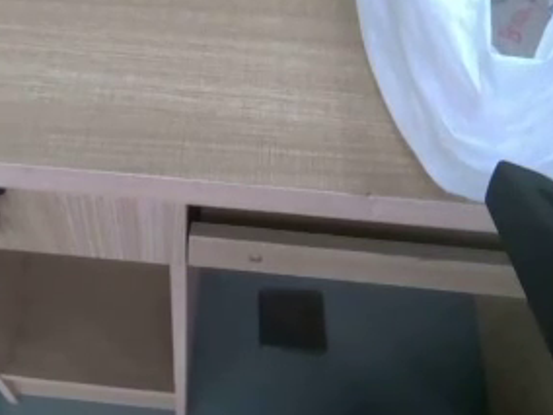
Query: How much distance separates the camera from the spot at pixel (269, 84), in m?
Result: 0.460 meters
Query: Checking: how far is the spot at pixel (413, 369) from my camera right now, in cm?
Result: 111.5 centimeters
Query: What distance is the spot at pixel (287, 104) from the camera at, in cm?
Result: 45.2 centimeters
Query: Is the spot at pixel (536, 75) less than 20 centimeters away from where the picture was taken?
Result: No
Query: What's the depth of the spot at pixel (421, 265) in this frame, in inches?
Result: 21.2 inches
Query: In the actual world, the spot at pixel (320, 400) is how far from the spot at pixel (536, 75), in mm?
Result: 823 millimeters
